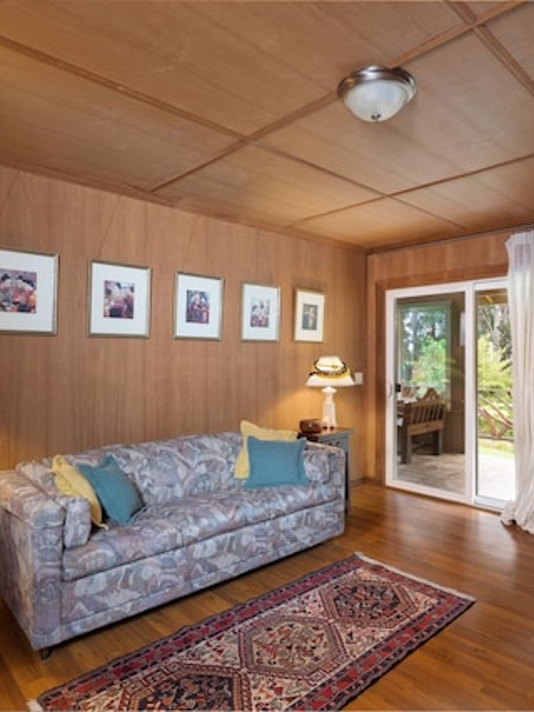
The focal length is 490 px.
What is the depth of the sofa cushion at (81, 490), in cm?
272.7
